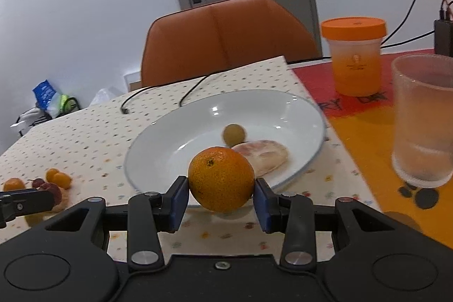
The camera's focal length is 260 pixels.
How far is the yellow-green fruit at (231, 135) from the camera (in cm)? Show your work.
Real size ≈ 2.5 cm
Endpoints: (223, 139), (244, 130)
Size in the image = √((244 - 223)² + (139 - 130)²) = 23 px
Depth = focal length · real size / size in the image = 260 · 2.5 / 23 = 28.3 cm
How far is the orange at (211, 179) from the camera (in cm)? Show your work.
Real size ≈ 3.4 cm
Endpoints: (188, 179), (254, 179)
Size in the image = 254 - 188 = 66 px
Depth = focal length · real size / size in the image = 260 · 3.4 / 66 = 13.4 cm
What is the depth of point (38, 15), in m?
1.540
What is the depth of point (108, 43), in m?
1.675
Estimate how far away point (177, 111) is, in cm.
34.0
